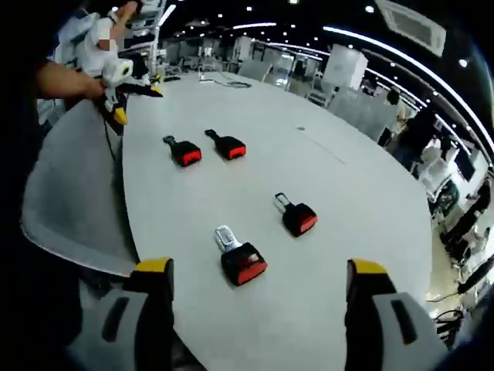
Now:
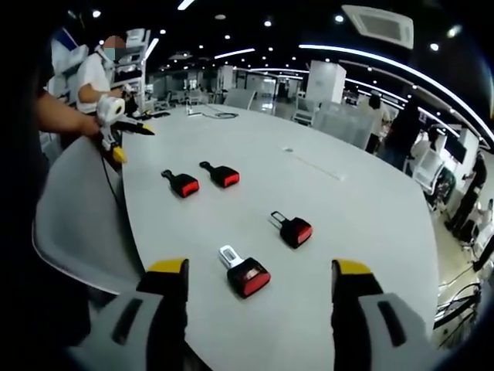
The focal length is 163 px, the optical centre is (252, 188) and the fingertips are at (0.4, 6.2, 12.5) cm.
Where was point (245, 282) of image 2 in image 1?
[239, 270]
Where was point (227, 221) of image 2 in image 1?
[227, 198]
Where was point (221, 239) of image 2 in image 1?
[219, 217]
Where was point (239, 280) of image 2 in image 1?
[234, 267]
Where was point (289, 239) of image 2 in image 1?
[290, 226]
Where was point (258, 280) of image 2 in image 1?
[253, 269]
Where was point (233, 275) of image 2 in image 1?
[228, 260]
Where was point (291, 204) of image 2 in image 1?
[296, 186]
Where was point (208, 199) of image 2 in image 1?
[210, 170]
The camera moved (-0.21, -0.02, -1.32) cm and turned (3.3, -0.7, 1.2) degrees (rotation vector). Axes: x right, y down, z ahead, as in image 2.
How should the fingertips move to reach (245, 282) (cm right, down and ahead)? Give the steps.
Match in image 1: (239, 270)
Lens distortion: too large to triangulate
Depth by eye ≈ 18.9 cm
Right of the camera ≈ -0.9 cm
Down from the camera ≈ 12.4 cm
From the fingertips = (right, down, depth) - fingertips = (-0.9, 12.4, 18.9) - (0.4, 6.2, 12.5) = (-1.3, 6.2, 6.4) cm
Would closing now pinch that exact spot? no
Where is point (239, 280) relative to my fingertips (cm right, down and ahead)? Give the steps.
Match in image 1: (234, 267)
Lens distortion: too large to triangulate
Depth by eye ≈ 19.2 cm
Right of the camera ≈ -1.7 cm
Down from the camera ≈ 12.2 cm
From the fingertips = (right, down, depth) - fingertips = (-1.7, 12.2, 19.2) - (0.4, 6.2, 12.5) = (-2.1, 6.0, 6.7) cm
Would closing now pinch that exact spot? no
